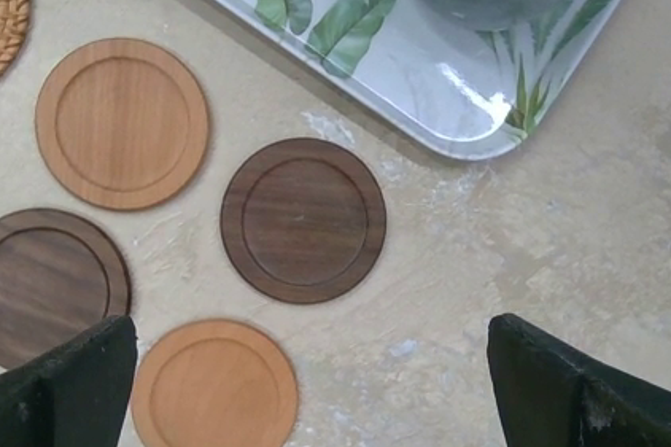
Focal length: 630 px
does the gripper need to shift left to line up with the dark wooden coaster at x=42, y=275
Yes or no?
Answer:
Yes
State the distance between the gripper fingertips and the light wooden coaster at x=123, y=115. I need it in cm.
Answer:
22.4
how far do the fingers have to go forward to get to the dark wooden coaster at x=42, y=275
I need it in cm.
Answer:
11.8
